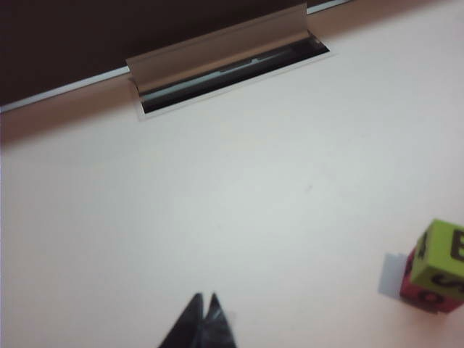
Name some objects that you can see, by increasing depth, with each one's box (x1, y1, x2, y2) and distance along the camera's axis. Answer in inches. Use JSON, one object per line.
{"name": "green letter block", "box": [410, 220, 464, 301], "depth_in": 11.4}
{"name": "red letter block", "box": [400, 249, 464, 312], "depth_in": 13.7}

